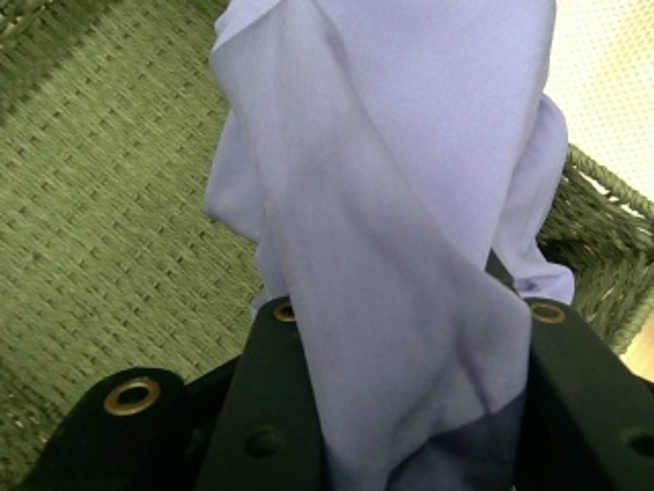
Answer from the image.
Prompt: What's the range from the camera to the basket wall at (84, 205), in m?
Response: The distance between the lens and the basket wall at (84, 205) is 0.291 m.

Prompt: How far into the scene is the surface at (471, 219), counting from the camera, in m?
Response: From where the picture was taken, the surface at (471, 219) is about 0.075 m away.

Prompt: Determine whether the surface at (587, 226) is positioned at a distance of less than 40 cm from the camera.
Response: Yes.

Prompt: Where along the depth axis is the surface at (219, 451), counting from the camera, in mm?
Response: The estimated depth of the surface at (219, 451) from the camera is 53 mm.

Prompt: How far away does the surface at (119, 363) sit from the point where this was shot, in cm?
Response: In this image, the depth of the surface at (119, 363) is roughly 27.5 cm.

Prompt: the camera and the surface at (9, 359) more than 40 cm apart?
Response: No.

